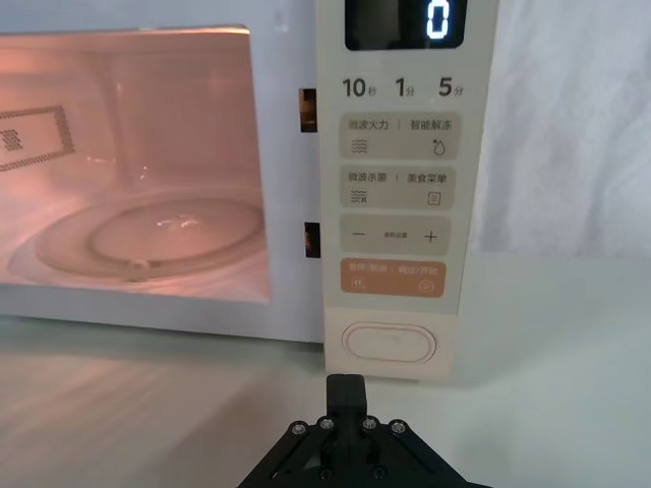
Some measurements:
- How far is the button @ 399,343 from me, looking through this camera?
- About 24.5 centimeters
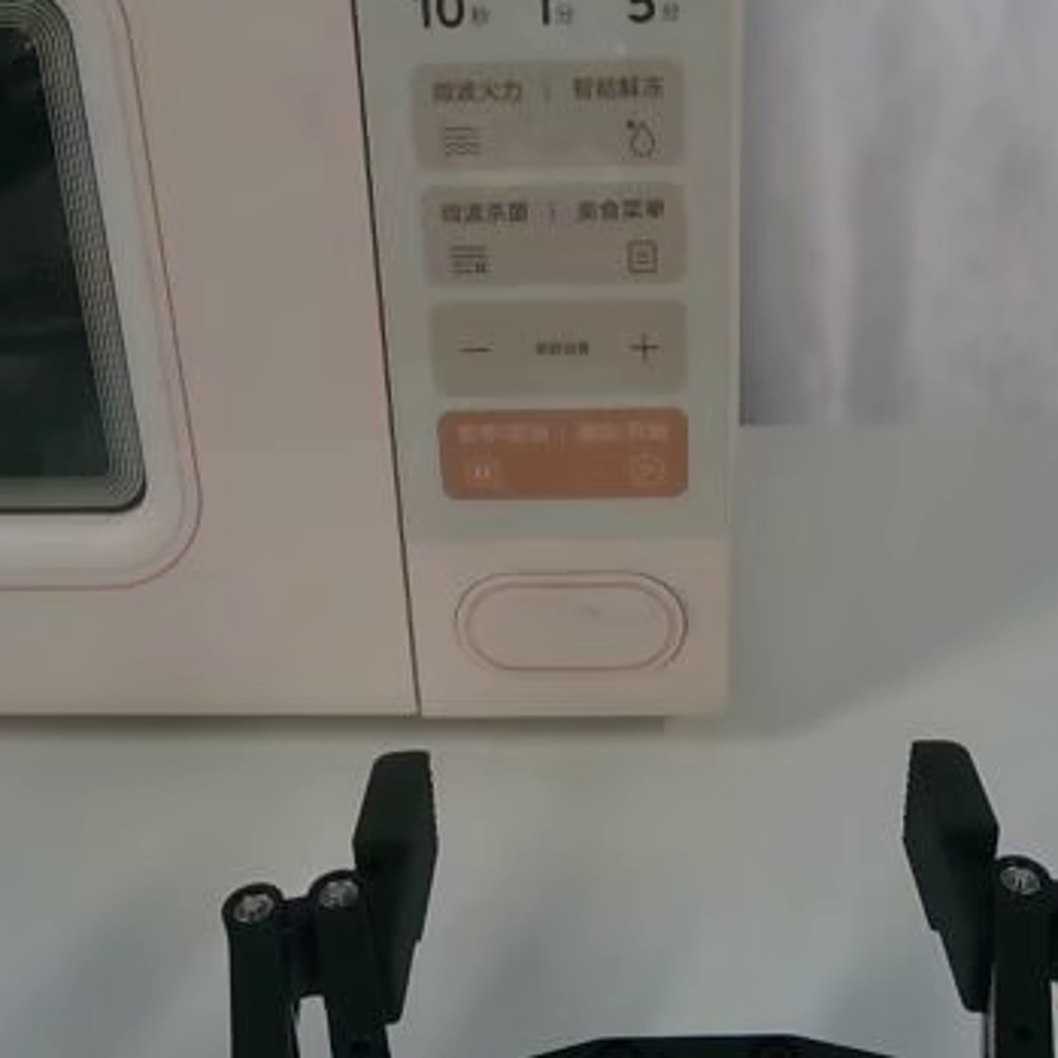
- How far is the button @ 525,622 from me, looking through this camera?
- About 29.7 centimeters
